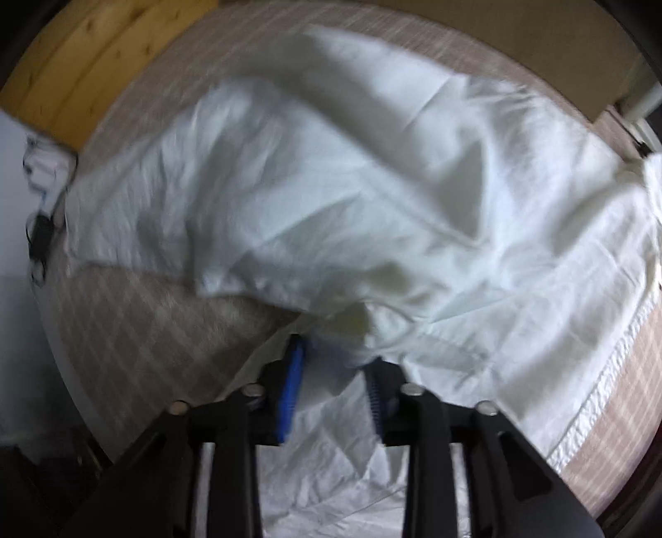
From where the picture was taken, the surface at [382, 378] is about eighty-four millimetres away.
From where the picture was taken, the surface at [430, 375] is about one hundred twenty-two millimetres away.
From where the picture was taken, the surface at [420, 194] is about one hundred seventeen millimetres away.
